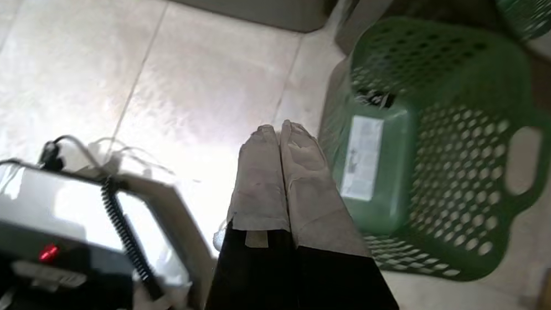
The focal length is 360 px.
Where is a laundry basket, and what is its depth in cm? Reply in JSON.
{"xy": [435, 137], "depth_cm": 77.6}
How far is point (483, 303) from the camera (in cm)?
83.4
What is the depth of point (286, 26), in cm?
86.3
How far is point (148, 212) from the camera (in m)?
0.595
